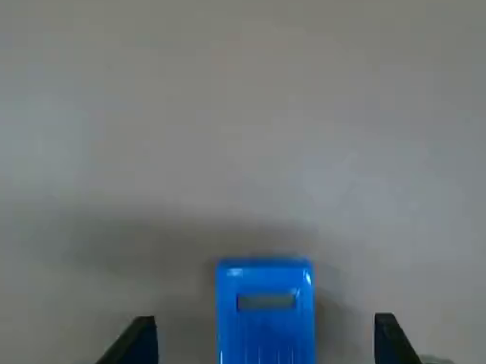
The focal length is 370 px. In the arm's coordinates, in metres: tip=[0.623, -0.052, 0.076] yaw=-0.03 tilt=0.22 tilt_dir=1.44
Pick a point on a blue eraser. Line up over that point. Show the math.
Blue eraser: at (265, 335)
Going straight down, the gripper lands at: (271, 300)
Offset right in the picture ≈ -0.002 m
Offset up in the picture ≈ -0.017 m
Picture right, in the arm's axes = (cos(yaw), sin(yaw)) = (cos(-0.03), sin(-0.03)) = (1.000, -0.030)
Picture up, in the arm's axes = (-sin(yaw), cos(yaw)) = (0.030, 1.000)
Move = offset right · picture right + offset up · picture up = -0.002 · (1.000, -0.030) + (-0.017) · (0.030, 1.000) = (-0.003, -0.017) m
Goal = tip + move = (0.623, -0.052) + (-0.003, -0.017) = (0.620, -0.069) m
Distance to move = √((-0.003)² + (-0.017)²) = 0.017 m
Lined up before the move (within 0.02 m)? 0.017 < 0.02, so yes
